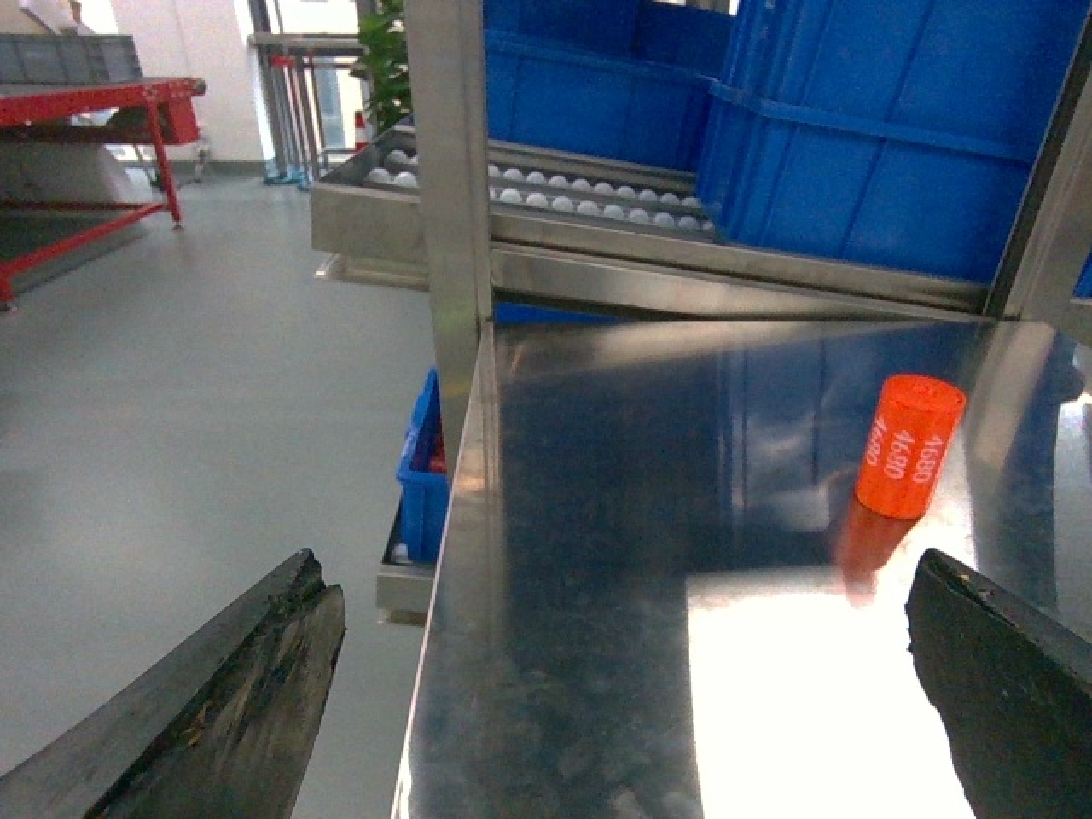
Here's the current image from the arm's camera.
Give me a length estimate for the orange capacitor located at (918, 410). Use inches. 3.6 inches
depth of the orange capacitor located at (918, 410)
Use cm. 40.9 centimeters
